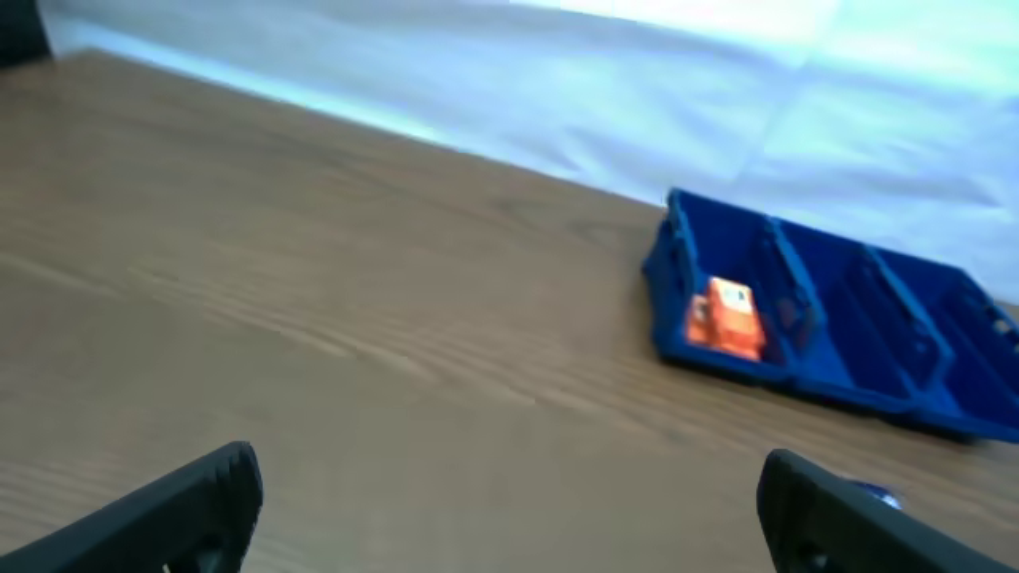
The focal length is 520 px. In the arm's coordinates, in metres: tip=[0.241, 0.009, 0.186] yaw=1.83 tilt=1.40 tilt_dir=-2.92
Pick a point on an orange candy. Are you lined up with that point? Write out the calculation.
Orange candy: at (728, 319)
Spot straight below the gripper: below the picture
Gap right in the picture ≈ 0.202 m
Gap up in the picture ≈ 0.267 m
Picture right, in the arm's axes = (cos(yaw), sin(yaw)) = (cos(1.83), sin(1.83)) = (-0.256, 0.967)
Picture up, in the arm's axes = (-sin(yaw), cos(yaw)) = (-0.967, -0.256)
Move = gap right · picture right + gap up · picture up = 0.202 · (-0.256, 0.967) + 0.267 · (-0.967, -0.256) = (-0.310, 0.127) m
Goal = tip + move = (0.241, 0.009) + (-0.310, 0.127) = (-0.069, 0.136) m
Length of the move = √((-0.310)² + 0.127²) = 0.335 m
Lined up (within 0.02 m)? 0.335 ≥ 0.02, so no
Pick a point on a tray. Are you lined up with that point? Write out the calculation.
Tray: at (892, 374)
Spot straight below the gripper: below the picture
Gap right in the picture ≈ 0.340 m
Gap up in the picture ≈ 0.249 m
Picture right, in the arm's axes = (cos(yaw), sin(yaw)) = (cos(1.83), sin(1.83)) = (-0.256, 0.967)
Picture up, in the arm's axes = (-sin(yaw), cos(yaw)) = (-0.967, -0.256)
Move = gap right · picture right + gap up · picture up = 0.340 · (-0.256, 0.967) + 0.249 · (-0.967, -0.256) = (-0.328, 0.265) m
Goal = tip + move = (0.241, 0.009) + (-0.328, 0.265) = (-0.087, 0.274) m
Length of the move = √((-0.328)² + 0.265²) = 0.422 m
Lined up (within 0.02 m)? 0.422 ≥ 0.02, so no
